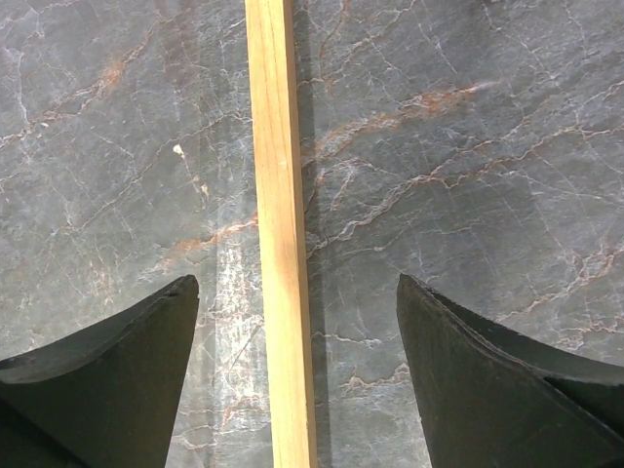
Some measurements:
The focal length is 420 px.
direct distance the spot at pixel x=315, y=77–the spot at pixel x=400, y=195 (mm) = 66
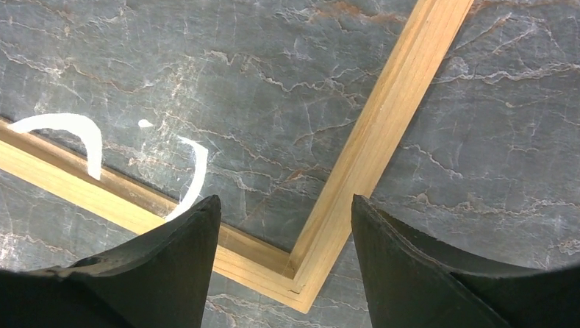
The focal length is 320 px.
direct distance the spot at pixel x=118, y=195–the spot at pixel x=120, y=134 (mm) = 35
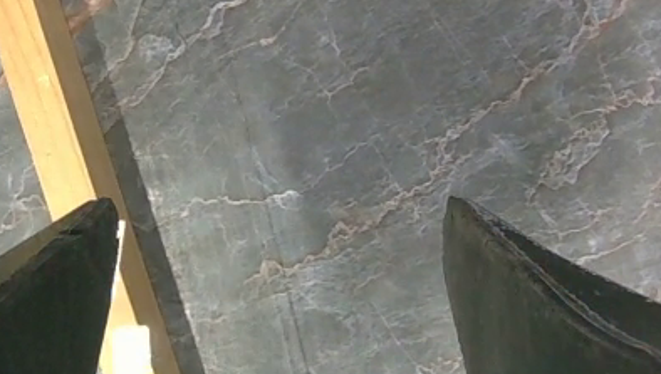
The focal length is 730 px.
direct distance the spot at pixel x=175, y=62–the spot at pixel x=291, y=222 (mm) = 55
